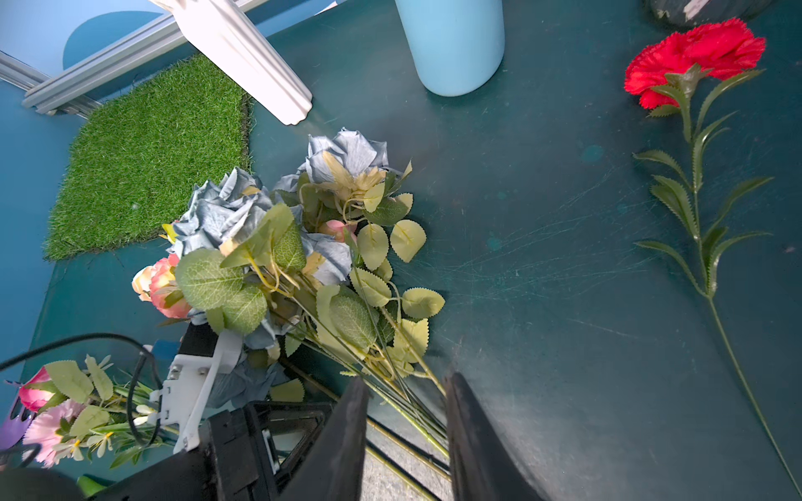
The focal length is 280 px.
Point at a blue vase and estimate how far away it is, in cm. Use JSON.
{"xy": [455, 30], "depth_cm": 24.8}
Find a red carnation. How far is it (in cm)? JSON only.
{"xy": [722, 46], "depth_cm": 20.0}
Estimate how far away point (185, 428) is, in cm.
18.7
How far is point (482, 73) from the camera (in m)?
0.30
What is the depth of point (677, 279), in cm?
21.7
